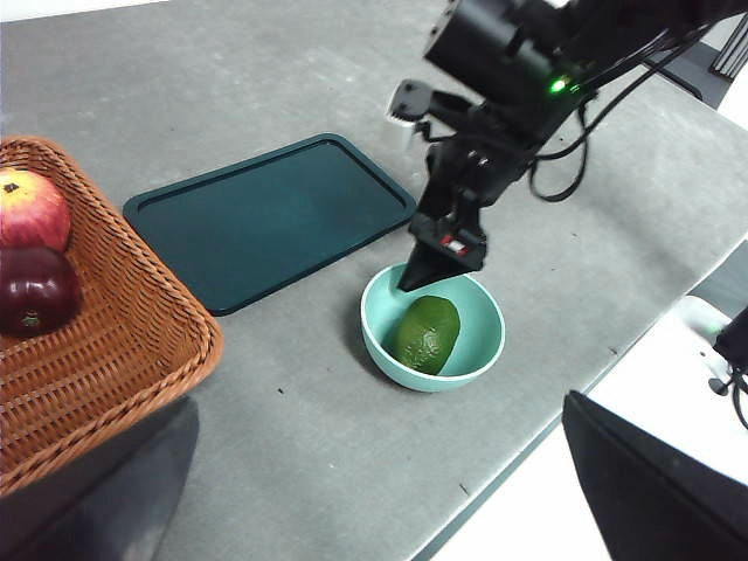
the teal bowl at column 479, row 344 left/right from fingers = right: 81 millimetres
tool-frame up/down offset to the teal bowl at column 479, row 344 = down: 135 millimetres
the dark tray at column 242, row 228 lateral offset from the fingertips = left: 138 millimetres
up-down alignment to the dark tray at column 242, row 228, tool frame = down: 62 millimetres
